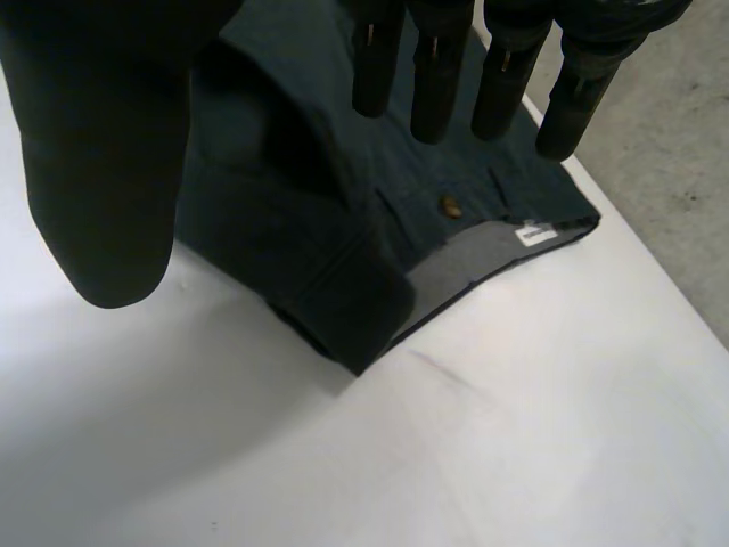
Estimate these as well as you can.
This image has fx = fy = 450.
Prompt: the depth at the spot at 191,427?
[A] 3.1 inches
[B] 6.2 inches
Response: [B]

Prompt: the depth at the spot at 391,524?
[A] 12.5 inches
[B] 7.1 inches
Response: [B]

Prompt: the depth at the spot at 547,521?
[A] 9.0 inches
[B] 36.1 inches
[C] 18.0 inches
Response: [A]

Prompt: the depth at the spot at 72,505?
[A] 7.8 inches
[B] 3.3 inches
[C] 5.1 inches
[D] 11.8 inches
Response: [C]

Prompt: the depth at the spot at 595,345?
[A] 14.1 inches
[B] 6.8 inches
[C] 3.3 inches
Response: [A]

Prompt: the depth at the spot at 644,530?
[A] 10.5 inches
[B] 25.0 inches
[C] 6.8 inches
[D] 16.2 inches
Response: [A]

